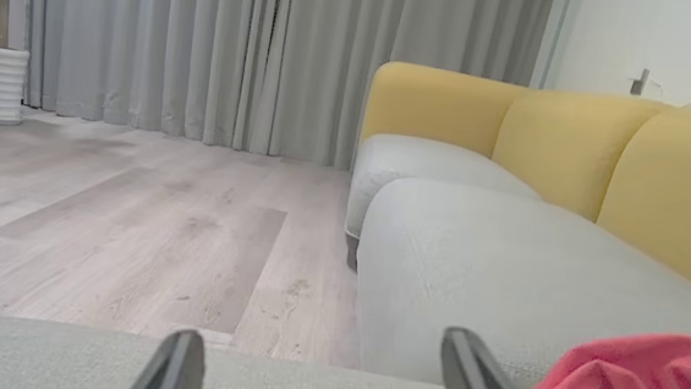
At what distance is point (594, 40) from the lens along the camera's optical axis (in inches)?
112.80

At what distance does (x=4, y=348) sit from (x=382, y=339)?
536 mm

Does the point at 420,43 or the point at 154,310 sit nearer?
the point at 154,310

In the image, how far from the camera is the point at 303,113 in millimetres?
3754

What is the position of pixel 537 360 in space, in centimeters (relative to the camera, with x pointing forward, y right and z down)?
(60.5, 19.8, 17.1)

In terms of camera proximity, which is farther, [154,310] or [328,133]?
[328,133]

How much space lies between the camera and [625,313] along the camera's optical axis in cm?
73.1

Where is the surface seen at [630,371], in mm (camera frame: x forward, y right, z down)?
(241, 118, 73)

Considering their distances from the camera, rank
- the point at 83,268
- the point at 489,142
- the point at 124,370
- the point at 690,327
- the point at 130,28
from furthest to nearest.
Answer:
the point at 130,28
the point at 489,142
the point at 83,268
the point at 690,327
the point at 124,370

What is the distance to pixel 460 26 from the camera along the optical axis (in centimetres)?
367.7

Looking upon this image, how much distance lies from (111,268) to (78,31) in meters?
2.626

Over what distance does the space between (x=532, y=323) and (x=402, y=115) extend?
2286 millimetres

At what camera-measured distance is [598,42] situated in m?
2.807

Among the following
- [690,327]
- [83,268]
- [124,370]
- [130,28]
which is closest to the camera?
[124,370]

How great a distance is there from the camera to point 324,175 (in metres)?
3.392

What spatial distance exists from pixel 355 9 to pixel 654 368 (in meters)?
3.591

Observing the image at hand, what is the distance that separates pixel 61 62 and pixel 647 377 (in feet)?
13.009

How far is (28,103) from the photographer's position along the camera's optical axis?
369.1 cm

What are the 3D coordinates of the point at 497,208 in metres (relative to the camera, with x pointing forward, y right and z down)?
(1.276, 0.315, 0.033)

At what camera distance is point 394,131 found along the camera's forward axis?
2.919m

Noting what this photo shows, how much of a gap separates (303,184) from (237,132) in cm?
92.0

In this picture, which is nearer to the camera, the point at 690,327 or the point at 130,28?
the point at 690,327

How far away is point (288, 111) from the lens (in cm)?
374.9
